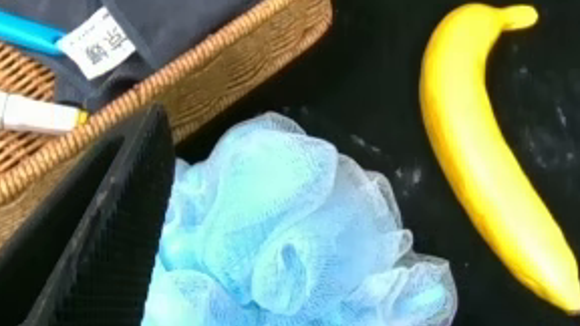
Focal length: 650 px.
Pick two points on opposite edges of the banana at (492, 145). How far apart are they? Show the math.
Physical size ≈ 15.5 cm
Edges: (469, 4), (514, 274)
Size in the image = sqrt((514 - 469)^2 + (274 - 4)^2) = 274 px
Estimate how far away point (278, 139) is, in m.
0.234
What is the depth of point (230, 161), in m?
0.239
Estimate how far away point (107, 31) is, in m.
0.314
